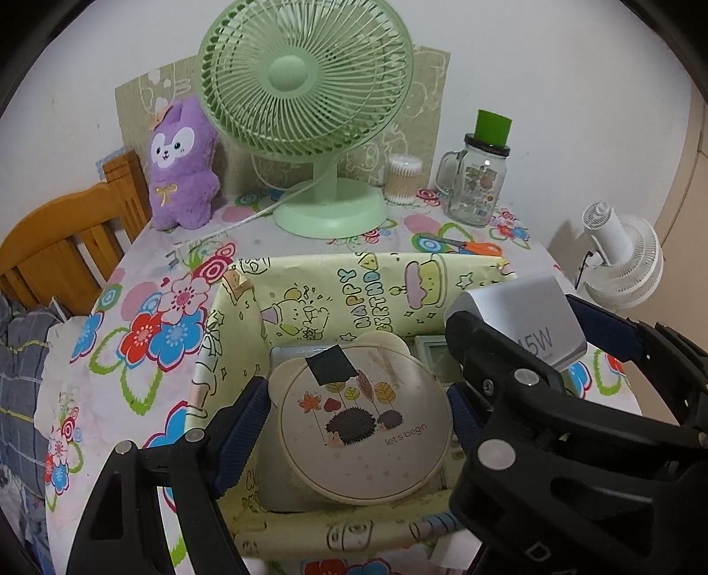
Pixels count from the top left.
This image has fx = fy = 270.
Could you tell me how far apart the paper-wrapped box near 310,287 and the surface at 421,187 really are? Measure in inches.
15.7 inches
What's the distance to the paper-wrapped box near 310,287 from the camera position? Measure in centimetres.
17.4 centimetres
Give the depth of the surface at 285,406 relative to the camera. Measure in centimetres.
10.4 centimetres
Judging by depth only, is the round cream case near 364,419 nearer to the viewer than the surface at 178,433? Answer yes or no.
yes
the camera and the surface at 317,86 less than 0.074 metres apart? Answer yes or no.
no
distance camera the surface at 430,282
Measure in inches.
7.2 inches
